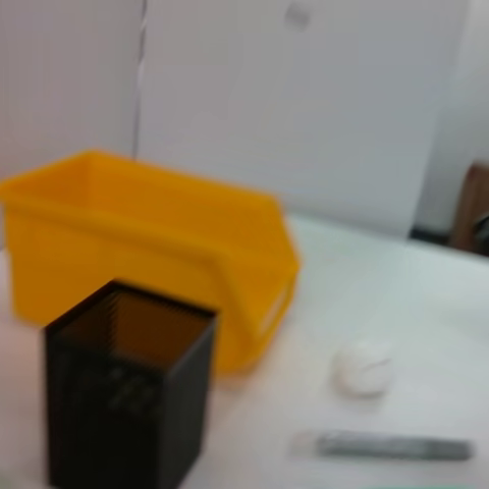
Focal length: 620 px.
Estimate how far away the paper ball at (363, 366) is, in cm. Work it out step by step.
Physical span ≈ 4.2 cm
Edge pixels: (363, 341), (363, 396)
Apparent span = 396 - 341 = 55 px
Depth = focal length · physical span / apparent span = 620 · 4.2 / 55 = 47.3 cm
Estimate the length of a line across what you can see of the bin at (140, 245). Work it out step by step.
Physical span ≈ 23.9 cm
Edge pixels: (4, 226), (293, 298)
Apparent span = √((293 - 4)² + (298 - 226)²) = 298 px
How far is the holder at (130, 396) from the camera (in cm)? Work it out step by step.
Physical span ≈ 9.1 cm
Edge pixels: (45, 385), (209, 385)
Apparent span = 209 - 45 = 164 px
Depth = focal length · physical span / apparent span = 620 · 9.1 / 164 = 34.4 cm
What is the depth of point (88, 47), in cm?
68.3
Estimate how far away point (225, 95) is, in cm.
81.8
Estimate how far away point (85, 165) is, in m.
0.559
